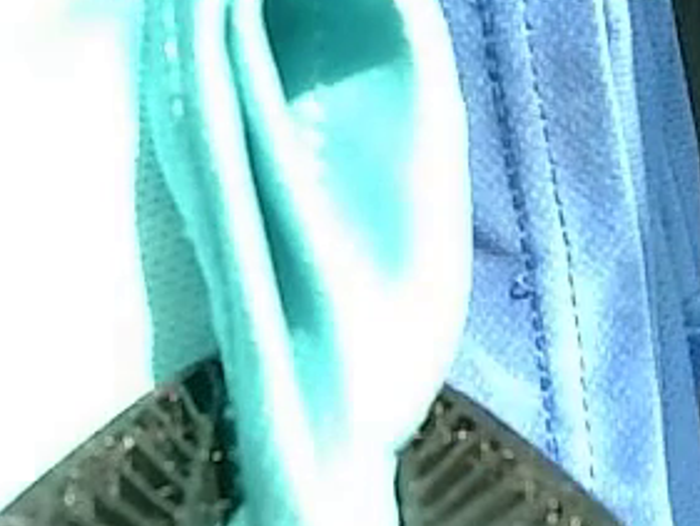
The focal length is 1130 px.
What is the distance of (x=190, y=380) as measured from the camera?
4.86 inches

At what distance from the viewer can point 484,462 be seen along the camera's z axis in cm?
11.3

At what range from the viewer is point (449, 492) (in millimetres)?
108

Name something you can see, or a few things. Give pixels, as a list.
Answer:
- folded blue shirt (591, 155)
- turquoise shirt (307, 178)

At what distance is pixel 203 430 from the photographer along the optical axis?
117 millimetres

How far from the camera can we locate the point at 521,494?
0.107 metres

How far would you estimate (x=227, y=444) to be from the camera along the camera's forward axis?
0.392 feet
